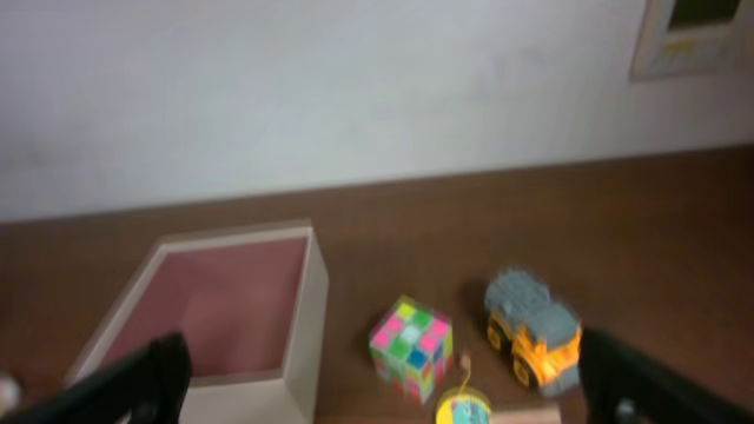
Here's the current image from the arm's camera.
Prompt: Does the end effector have to travel left to line up with the puzzle cube?
Response: nope

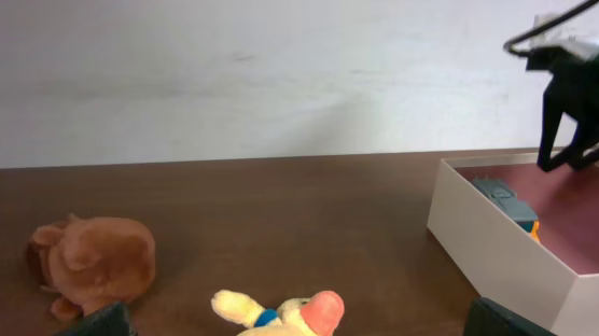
Prompt: Does the end effector have to travel left to line up with the plush @ (x=92, y=254)?
Response: yep

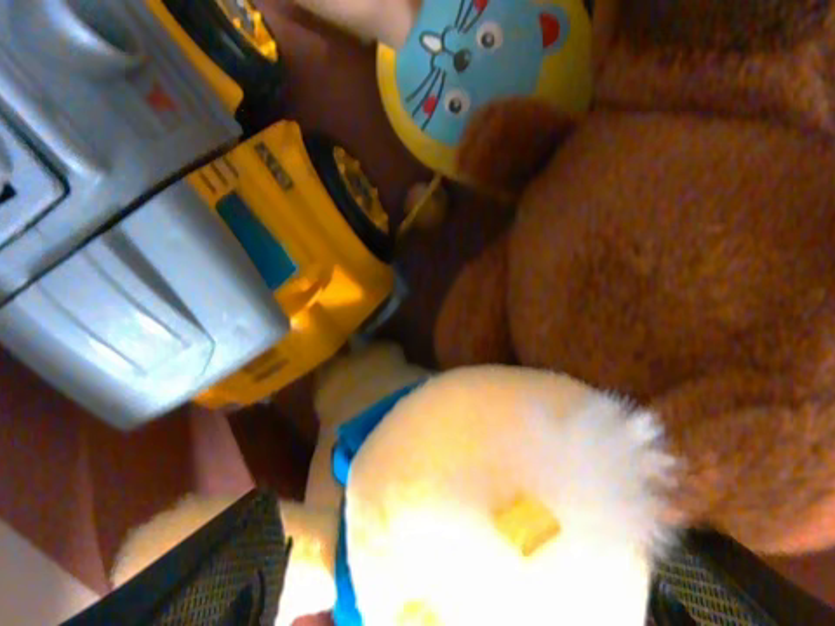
Prompt: Does the end effector have to travel left to line up with the plush @ (x=740, y=268)?
Response: nope

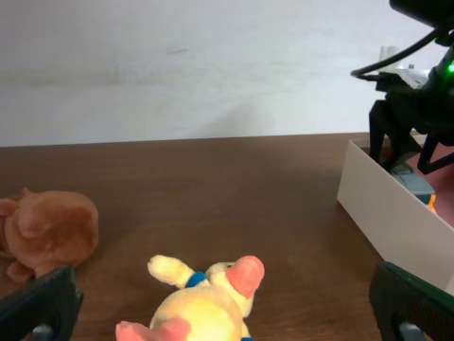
Prompt: Does the end effector have to travel left to line up with the plush @ (x=41, y=224)?
Response: yep

